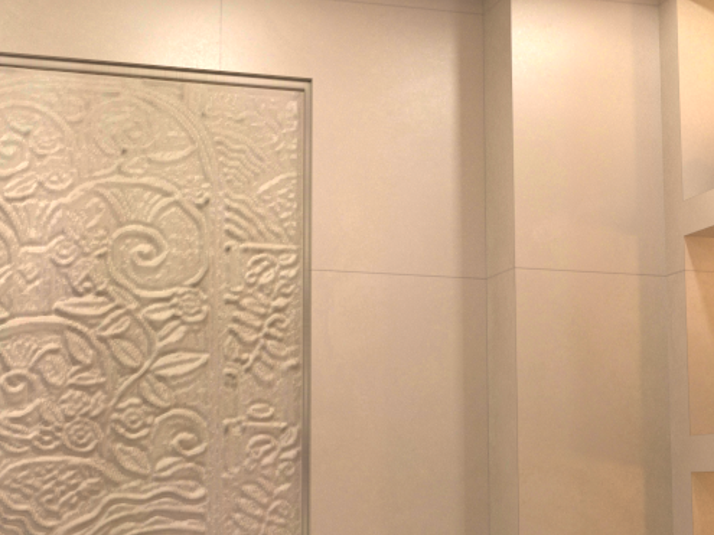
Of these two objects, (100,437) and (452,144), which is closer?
(100,437)

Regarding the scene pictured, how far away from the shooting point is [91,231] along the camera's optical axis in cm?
278

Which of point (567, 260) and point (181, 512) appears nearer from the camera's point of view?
point (181, 512)

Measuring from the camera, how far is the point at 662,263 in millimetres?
3003

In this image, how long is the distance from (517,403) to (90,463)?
3.08 ft

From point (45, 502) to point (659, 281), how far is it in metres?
1.46

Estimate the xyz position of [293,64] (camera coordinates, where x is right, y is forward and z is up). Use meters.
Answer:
(-0.15, 2.97, 0.47)

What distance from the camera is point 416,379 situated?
9.61ft

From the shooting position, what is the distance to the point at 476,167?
3069mm

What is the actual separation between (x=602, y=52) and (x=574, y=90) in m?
0.12

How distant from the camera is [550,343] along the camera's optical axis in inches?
113

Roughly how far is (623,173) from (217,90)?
37.3 inches

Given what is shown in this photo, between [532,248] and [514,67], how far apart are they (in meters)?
0.42

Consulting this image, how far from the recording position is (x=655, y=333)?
9.73ft

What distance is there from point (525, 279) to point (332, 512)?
0.67 meters

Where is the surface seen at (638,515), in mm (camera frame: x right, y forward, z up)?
(619, 2875, -550)

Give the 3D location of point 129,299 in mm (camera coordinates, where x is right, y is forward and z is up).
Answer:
(-500, 2781, -69)

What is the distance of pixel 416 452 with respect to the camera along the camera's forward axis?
114 inches

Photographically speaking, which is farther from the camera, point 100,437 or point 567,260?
point 567,260

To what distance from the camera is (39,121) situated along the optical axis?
9.14 feet

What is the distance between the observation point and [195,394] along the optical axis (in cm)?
279
